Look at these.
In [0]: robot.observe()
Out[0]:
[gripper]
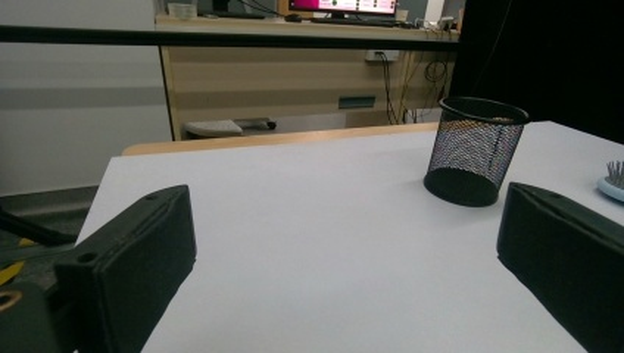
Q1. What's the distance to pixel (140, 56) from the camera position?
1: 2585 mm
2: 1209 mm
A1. 2: 1209 mm

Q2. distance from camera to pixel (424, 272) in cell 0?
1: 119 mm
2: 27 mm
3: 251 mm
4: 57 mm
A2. 3: 251 mm

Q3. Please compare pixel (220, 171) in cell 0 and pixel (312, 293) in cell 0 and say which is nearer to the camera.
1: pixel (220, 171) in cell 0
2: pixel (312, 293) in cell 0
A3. 2: pixel (312, 293) in cell 0

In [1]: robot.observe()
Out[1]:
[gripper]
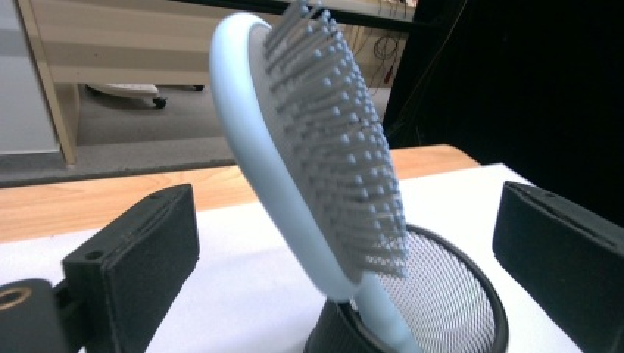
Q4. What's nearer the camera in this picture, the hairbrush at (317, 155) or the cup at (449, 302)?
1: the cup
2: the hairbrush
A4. 2: the hairbrush

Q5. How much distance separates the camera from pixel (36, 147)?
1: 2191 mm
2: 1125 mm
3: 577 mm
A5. 2: 1125 mm

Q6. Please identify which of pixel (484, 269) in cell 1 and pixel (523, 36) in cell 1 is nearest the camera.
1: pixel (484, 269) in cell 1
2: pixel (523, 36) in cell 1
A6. 1: pixel (484, 269) in cell 1

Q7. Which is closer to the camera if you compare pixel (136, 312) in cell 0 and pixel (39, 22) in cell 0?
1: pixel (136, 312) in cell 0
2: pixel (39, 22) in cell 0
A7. 1: pixel (136, 312) in cell 0

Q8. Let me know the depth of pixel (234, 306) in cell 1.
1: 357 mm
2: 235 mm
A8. 2: 235 mm

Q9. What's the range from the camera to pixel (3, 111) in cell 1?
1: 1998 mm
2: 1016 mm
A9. 2: 1016 mm

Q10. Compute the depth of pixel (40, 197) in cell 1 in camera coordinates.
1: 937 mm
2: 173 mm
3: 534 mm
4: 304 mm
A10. 4: 304 mm

